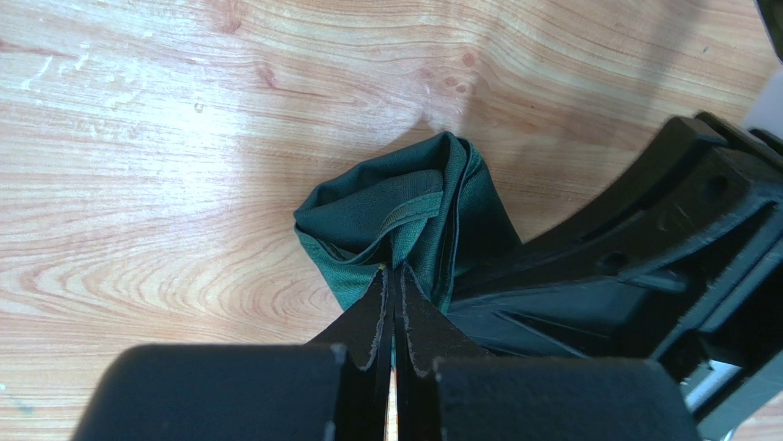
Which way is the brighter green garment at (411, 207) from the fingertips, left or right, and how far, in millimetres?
right 6

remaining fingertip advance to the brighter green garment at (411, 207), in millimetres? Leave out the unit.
10

